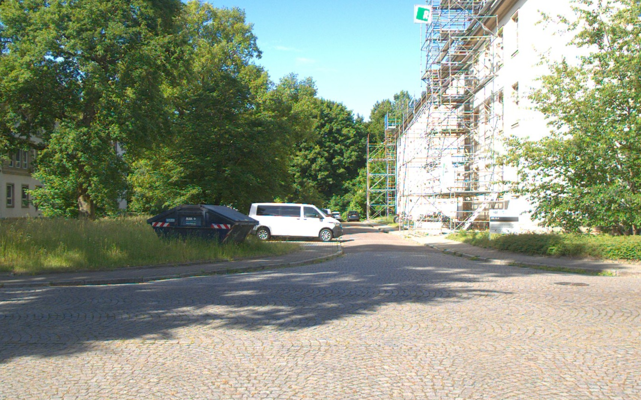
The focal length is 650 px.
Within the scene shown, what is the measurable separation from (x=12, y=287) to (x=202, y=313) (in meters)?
7.19

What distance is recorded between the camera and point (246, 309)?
9.78 meters

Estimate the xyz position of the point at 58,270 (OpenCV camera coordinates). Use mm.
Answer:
(-6868, 1760, 16778)

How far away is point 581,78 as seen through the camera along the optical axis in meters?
23.5

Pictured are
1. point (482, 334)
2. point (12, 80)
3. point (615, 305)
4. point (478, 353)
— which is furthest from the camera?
point (12, 80)

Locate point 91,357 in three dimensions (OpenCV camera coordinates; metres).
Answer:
(-2.41, 1.58, 6.70)

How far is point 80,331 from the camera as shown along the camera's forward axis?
8155 millimetres

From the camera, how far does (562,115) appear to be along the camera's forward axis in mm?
28213

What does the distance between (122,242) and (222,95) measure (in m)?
32.6

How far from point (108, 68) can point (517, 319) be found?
31909mm

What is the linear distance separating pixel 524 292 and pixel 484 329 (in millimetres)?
3824

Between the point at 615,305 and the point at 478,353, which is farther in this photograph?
the point at 615,305

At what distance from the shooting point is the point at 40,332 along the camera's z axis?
815 cm

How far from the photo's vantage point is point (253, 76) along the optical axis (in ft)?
200

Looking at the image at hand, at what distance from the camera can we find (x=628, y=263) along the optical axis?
1839cm

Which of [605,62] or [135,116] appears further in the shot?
[135,116]

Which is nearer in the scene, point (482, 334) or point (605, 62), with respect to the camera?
point (482, 334)

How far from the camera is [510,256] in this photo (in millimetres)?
21996

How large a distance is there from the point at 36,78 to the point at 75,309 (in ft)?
89.1

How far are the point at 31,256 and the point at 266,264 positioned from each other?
255 inches

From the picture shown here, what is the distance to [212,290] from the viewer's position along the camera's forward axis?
40.0ft

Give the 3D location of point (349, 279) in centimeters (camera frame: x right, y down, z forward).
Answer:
(64, 169, 1445)

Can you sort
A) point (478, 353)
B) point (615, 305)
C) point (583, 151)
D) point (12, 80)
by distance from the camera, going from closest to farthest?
point (478, 353) < point (615, 305) < point (583, 151) < point (12, 80)
